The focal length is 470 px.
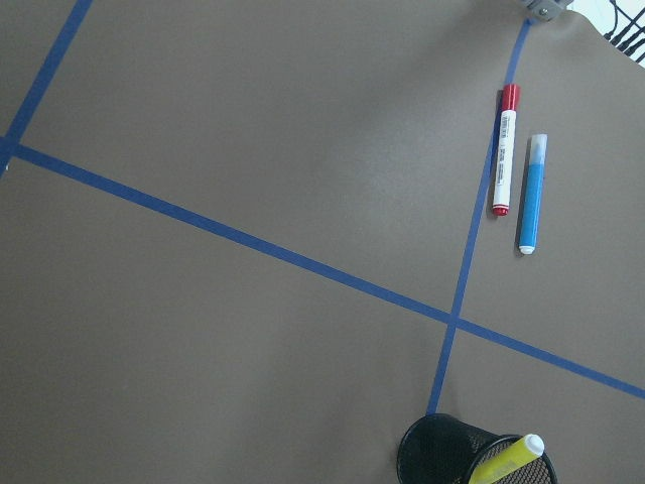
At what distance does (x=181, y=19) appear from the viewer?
399 mm

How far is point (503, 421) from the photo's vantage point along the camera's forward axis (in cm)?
46.0

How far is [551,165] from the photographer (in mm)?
525

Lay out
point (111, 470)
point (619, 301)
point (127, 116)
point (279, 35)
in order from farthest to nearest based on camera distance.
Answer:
point (619, 301) > point (279, 35) > point (127, 116) > point (111, 470)

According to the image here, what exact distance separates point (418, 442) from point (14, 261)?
0.35 meters

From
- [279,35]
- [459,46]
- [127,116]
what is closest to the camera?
[127,116]

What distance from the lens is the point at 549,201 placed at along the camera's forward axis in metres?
0.52

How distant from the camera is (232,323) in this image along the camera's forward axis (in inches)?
15.00

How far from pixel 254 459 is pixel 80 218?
0.23 metres

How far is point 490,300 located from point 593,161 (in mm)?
227

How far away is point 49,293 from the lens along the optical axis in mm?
339

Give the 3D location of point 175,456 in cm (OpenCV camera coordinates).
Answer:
(-11.1, 16.1, 35.4)

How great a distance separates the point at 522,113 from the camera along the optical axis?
1.707 feet

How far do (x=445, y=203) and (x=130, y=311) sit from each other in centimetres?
30.7

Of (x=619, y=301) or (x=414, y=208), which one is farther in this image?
(x=619, y=301)

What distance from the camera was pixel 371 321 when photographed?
16.71 inches

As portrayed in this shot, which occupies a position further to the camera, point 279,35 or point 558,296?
point 558,296

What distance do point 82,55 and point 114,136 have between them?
6.8 cm

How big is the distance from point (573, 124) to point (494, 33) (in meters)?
0.14

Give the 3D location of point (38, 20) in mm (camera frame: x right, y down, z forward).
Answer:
(-219, -172, 358)

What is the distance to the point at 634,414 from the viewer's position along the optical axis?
522mm

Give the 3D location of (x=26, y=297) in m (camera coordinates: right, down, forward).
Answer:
(-0.211, 0.039, 0.333)

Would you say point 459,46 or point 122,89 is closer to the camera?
point 122,89
